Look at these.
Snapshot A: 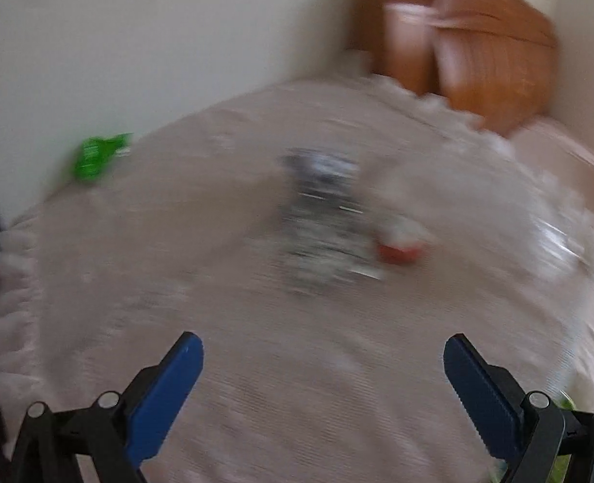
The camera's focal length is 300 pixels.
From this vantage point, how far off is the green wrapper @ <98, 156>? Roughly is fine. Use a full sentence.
The camera sees the green wrapper @ <98, 156> at a depth of 35 cm.
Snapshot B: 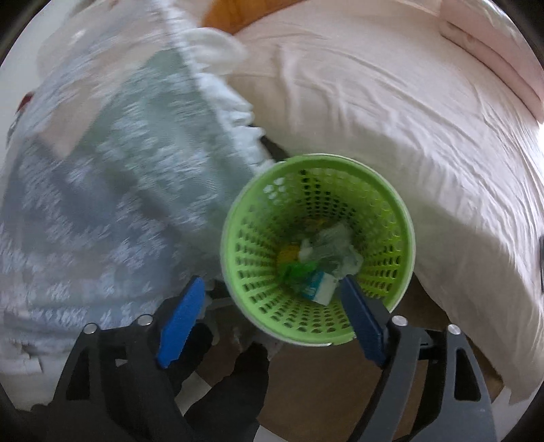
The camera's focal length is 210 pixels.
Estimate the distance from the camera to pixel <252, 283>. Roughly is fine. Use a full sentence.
In camera coordinates, pixel <252, 283> has a depth of 33 cm.
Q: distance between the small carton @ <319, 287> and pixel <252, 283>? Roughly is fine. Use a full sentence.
The small carton @ <319, 287> and pixel <252, 283> are 16 cm apart.
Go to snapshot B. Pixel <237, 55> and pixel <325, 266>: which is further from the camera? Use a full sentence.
As for pixel <237, 55> and pixel <325, 266>, the farther away is pixel <325, 266>.
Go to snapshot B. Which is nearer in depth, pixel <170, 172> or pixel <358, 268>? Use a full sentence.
Depth-wise, of pixel <170, 172> and pixel <358, 268>, the nearer is pixel <170, 172>.
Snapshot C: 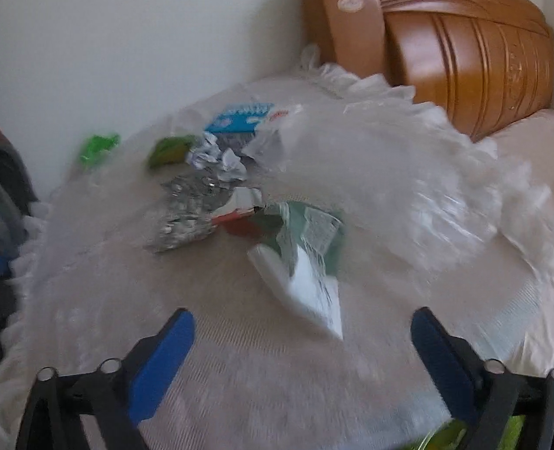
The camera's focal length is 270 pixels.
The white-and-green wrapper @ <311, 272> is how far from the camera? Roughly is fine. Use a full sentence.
The white-and-green wrapper @ <311, 272> has a depth from the camera of 17 cm.
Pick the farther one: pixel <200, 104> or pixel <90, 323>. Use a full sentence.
Comparing pixel <90, 323> and pixel <200, 104>, the more distant object is pixel <200, 104>.
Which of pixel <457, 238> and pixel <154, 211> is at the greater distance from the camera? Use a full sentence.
Comparing pixel <154, 211> and pixel <457, 238>, the more distant object is pixel <154, 211>.
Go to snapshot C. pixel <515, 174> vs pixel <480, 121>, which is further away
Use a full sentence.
Of pixel <515, 174> and pixel <480, 121>, the more remote from the camera is pixel <480, 121>.
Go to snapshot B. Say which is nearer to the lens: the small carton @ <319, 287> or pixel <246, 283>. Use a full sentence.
Of the small carton @ <319, 287> and pixel <246, 283>, the shallower in depth is pixel <246, 283>.
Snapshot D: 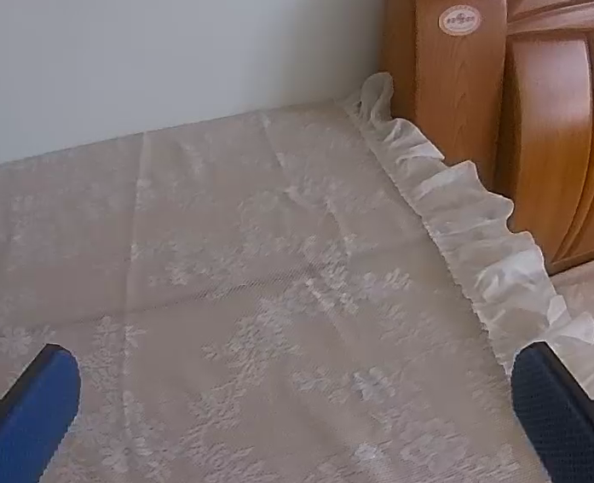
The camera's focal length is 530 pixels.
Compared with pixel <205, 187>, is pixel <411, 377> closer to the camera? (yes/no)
yes
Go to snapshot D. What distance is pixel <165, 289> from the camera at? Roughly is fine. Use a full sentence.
Relative to the camera, pixel <165, 289> sits at a depth of 46 cm.
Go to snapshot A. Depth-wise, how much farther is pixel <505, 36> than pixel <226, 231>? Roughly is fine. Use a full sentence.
From the viewpoint, pixel <505, 36> is farther than pixel <226, 231> by approximately 28 cm.
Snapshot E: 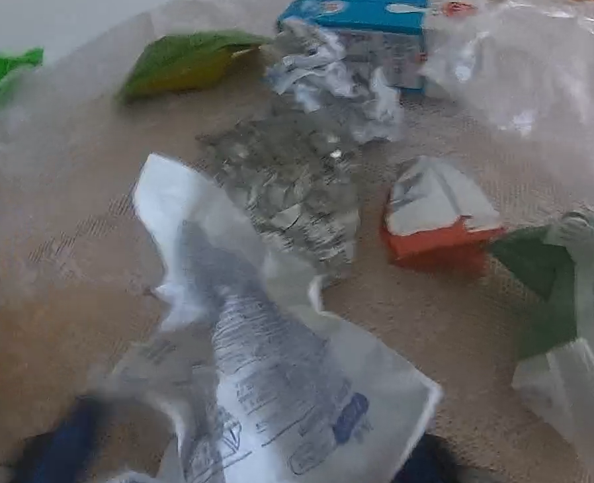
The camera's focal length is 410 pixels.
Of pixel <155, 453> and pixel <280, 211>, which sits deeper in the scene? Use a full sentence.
Between pixel <155, 453> and pixel <280, 211>, the object deeper in the scene is pixel <280, 211>.
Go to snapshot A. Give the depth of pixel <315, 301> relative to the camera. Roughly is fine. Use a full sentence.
From where the picture was taken, pixel <315, 301> is about 24 cm away.
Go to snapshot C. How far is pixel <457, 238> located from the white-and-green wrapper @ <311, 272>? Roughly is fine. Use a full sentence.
Between pixel <457, 238> and the white-and-green wrapper @ <311, 272>, the distance is 11 cm.
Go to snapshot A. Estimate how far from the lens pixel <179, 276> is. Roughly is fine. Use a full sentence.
Pixel <179, 276> has a depth from the camera of 26 cm.
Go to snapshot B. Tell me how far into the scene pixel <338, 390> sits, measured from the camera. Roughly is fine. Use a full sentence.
The distance between the camera and pixel <338, 390> comes out to 63 cm.
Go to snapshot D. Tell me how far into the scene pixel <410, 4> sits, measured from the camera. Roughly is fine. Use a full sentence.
The estimated depth of pixel <410, 4> from the camera is 54 cm.
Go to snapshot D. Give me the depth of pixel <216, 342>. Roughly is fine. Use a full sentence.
Pixel <216, 342> sits 42 cm from the camera.
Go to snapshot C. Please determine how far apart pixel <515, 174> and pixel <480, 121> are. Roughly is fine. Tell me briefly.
Straight-line distance, pixel <515, 174> to pixel <480, 121>: 65 cm.
